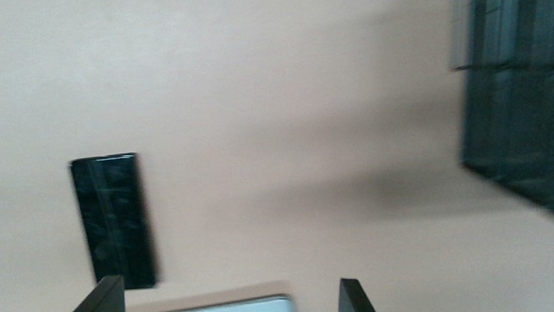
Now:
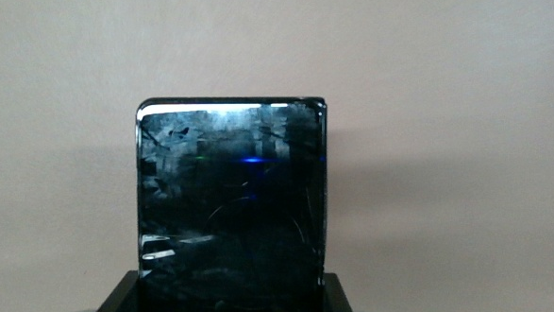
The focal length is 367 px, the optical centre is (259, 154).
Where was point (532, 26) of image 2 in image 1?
[283, 71]
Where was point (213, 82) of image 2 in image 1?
[100, 127]
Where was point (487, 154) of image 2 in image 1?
[269, 150]
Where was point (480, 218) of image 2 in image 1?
[271, 188]
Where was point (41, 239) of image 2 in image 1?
[22, 225]
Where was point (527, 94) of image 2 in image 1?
[287, 112]
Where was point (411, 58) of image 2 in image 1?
[212, 99]
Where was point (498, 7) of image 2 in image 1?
[261, 62]
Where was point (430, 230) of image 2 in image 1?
[242, 198]
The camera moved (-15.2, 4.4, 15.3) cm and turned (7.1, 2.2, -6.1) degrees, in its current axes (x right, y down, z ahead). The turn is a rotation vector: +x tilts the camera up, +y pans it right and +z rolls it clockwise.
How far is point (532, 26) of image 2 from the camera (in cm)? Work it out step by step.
In image 1: (283, 71)
Lens distortion: small
Corrected for the turn = (283, 71) rotated by (-7.1, -2.2, 6.1) degrees = (275, 120)
Parallax in x = 275 - 532 = -257 px
Pixels from centre = 275 - 259 = 16 px
Depth = (focal length * move right - pixels from centre * move ahead) / parallax = (367 * (-15.2) - 16 * 15.3) / (-257) = (-5578.4 - 244.8) / (-257) = -5823.2 / (-257) = 22.7 cm
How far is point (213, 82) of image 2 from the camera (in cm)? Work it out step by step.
In image 1: (100, 127)
Lens distortion: small
Corrected for the turn = (100, 127) rotated by (-7.1, -2.2, 6.1) degrees = (85, 155)
Parallax in x = 85 - 213 = -128 px
Pixels from centre = 85 - 259 = -174 px
Depth = (focal length * move right - pixels from centre * move ahead) / parallax = (367 * (-15.2) - (-174) * 15.3) / (-128) = (-5578.4 - (-2662.2)) / (-128) = -2916.2 / (-128) = 22.8 cm
